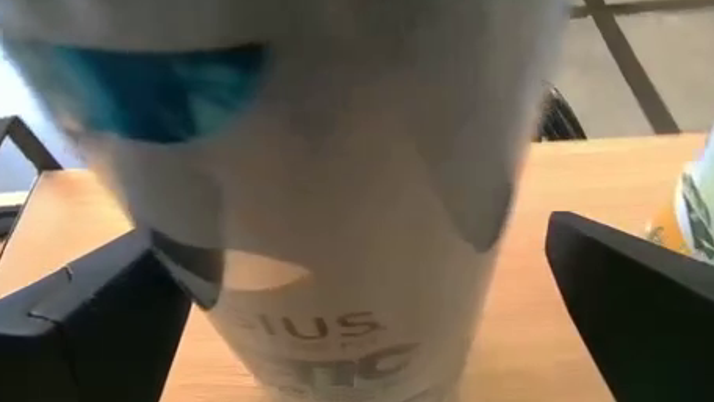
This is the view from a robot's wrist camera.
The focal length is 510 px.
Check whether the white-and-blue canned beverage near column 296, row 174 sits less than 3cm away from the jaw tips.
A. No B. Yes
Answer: A
